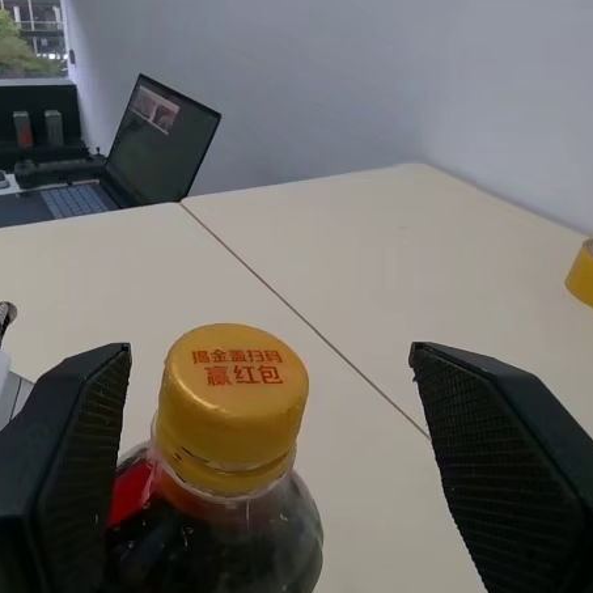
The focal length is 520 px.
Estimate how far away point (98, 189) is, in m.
1.007
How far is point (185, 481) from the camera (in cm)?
9.8
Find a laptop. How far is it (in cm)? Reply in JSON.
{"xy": [165, 132], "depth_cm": 89.5}
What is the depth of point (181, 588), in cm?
10.5
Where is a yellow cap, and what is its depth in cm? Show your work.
Pixel: (234, 385)
Endpoints: (212, 491), (247, 326)
Apparent size = sqrt((247 - 212)^2 + (491 - 326)^2) = 169 px
Physical size ≈ 3.2 cm
Distance = focal length * physical size / apparent size = 520 * 3.2 / 169 = 9.8 cm
